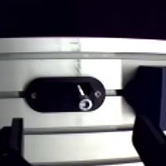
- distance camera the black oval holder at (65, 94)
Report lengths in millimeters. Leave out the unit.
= 348
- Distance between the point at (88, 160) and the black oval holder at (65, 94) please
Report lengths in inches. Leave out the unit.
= 4.2
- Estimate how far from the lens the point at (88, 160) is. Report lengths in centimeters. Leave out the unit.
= 38.1
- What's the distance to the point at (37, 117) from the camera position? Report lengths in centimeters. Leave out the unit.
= 35.6
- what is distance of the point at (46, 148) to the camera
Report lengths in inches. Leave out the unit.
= 14.3
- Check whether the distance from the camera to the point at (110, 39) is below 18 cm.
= Nope.
